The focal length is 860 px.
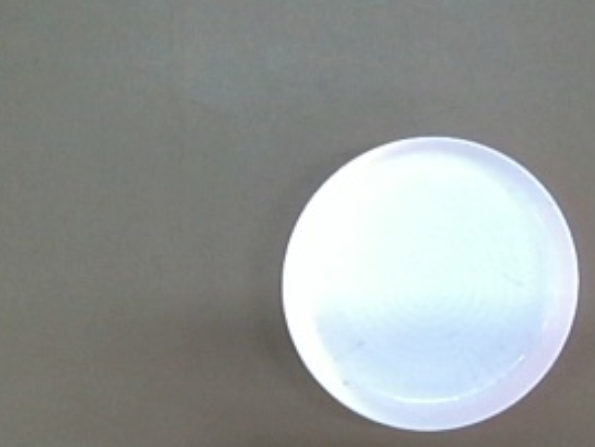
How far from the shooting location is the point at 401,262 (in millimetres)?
544

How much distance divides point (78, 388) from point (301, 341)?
15.3cm

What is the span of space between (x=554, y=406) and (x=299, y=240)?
201mm

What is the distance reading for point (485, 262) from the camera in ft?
1.77

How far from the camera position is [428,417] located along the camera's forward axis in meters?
0.54

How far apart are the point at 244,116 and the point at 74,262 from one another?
5.64 inches

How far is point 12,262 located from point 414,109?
273mm

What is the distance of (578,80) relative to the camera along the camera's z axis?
1.755 ft

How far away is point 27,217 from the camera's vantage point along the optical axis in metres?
0.56

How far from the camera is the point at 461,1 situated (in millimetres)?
536

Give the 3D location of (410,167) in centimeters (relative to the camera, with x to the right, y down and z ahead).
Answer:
(7.0, -3.4, 53.6)

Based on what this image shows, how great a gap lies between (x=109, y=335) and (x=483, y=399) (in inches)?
9.71

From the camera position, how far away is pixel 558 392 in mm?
548

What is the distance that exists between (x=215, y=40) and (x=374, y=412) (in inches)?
9.90

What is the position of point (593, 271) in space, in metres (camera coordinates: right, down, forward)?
(0.192, 0.030, 0.541)

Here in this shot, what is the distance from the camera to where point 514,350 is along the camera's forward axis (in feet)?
1.77

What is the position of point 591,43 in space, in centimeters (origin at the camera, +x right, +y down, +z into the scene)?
(18.1, -11.0, 53.3)

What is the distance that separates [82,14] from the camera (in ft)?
1.81

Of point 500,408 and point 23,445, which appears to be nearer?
point 500,408
